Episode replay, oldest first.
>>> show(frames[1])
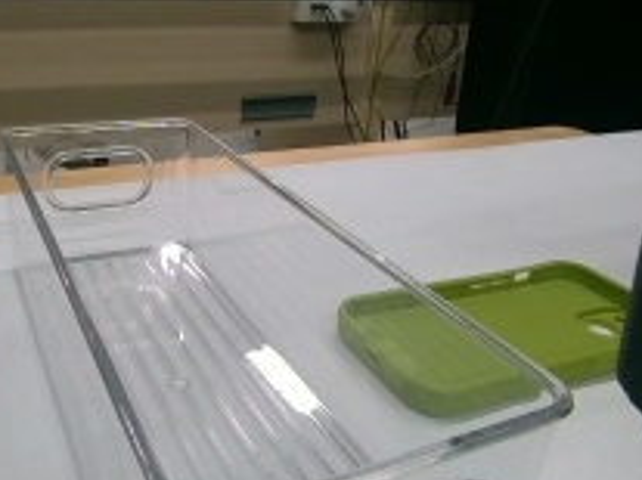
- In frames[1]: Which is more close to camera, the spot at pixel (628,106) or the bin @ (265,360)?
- The bin @ (265,360)
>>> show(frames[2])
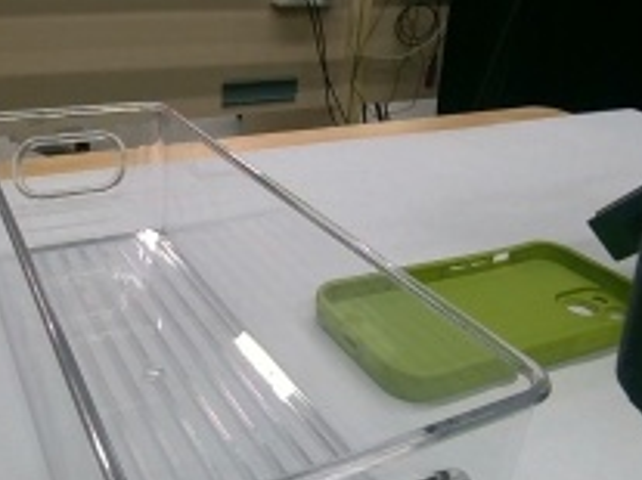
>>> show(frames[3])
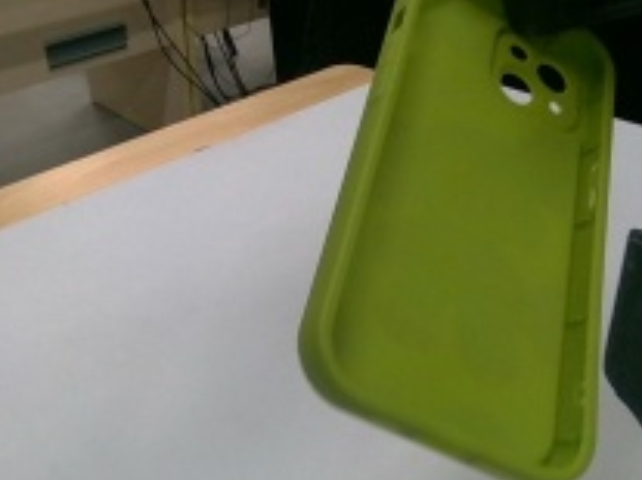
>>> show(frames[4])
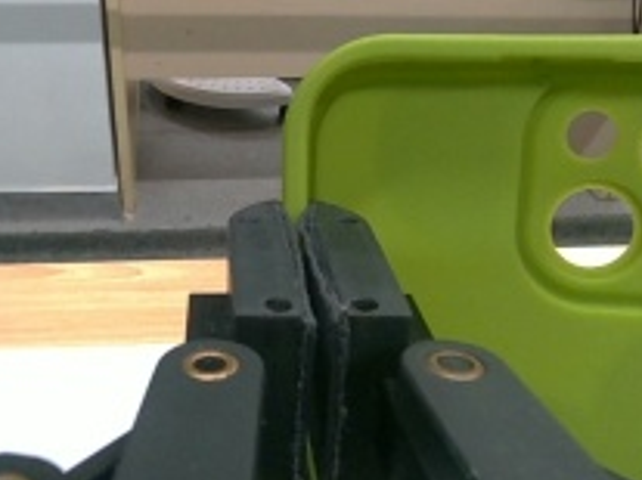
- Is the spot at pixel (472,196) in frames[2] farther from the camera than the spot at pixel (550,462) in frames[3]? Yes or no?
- Yes
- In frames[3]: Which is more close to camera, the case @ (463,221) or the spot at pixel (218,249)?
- The case @ (463,221)
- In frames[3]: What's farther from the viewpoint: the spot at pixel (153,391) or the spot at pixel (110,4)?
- The spot at pixel (110,4)
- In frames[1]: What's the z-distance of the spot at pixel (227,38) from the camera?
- 1.565 m
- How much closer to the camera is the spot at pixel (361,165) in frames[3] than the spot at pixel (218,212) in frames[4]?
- 1.386 m
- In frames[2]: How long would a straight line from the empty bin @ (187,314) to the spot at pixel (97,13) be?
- 1.294 m
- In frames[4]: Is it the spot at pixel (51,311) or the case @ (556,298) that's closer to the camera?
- The case @ (556,298)
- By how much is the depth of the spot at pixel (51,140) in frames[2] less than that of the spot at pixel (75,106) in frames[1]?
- 1.142 m
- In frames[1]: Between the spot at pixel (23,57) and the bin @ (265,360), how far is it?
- 1.303 m
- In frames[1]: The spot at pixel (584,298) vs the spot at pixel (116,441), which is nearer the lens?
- The spot at pixel (116,441)
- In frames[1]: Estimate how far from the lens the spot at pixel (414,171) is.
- 0.539 m
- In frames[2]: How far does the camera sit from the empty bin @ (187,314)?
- 0.292 m
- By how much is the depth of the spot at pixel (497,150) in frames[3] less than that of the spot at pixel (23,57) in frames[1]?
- 1.136 m
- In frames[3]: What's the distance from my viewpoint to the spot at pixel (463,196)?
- 0.196 m
